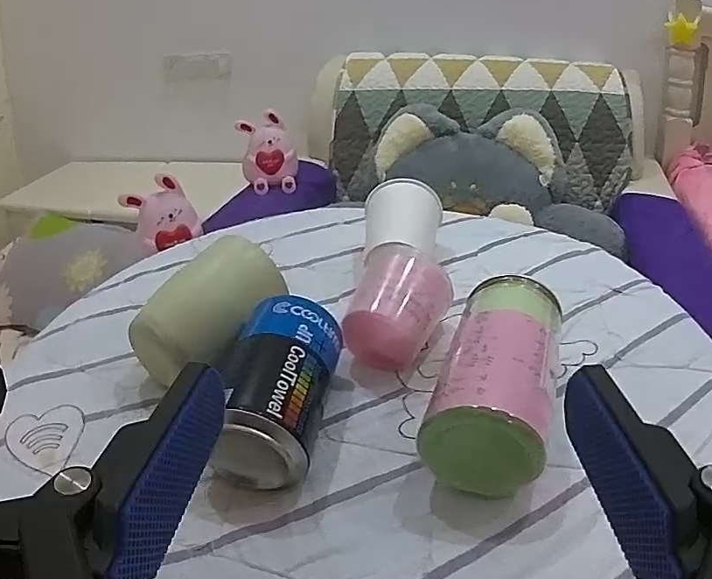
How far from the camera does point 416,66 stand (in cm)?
115.2

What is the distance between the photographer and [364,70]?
1176 mm

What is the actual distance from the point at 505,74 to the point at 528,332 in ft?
3.160

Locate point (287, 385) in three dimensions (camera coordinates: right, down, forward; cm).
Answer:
(-3.6, 5.1, 28.1)

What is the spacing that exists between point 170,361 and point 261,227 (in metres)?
0.272

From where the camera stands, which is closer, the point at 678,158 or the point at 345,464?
the point at 345,464

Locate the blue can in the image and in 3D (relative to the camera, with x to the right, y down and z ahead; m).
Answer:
(275, 391), at (-0.041, 0.053, 0.274)

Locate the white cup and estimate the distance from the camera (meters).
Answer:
(400,215), 0.457 meters

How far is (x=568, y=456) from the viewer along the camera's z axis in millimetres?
283

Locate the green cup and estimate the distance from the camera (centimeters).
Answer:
(205, 303), 35.0 centimeters

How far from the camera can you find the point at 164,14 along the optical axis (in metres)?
1.355

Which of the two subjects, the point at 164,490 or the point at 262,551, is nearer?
the point at 164,490

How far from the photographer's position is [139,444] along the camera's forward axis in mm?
90

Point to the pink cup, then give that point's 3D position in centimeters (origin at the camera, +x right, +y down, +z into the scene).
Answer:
[398, 312], at (2.7, 1.5, 35.1)

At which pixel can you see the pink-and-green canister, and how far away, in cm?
[490,386], 25.4 cm

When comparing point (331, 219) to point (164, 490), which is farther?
point (331, 219)

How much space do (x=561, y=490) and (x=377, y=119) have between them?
99.3 cm

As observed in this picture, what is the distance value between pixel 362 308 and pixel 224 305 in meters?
0.093

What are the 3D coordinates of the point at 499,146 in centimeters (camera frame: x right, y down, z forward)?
(27.4, -27.0, 98.1)

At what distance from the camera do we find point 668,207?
2.943 ft

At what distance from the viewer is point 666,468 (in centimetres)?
7.8

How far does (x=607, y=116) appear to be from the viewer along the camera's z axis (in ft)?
3.283
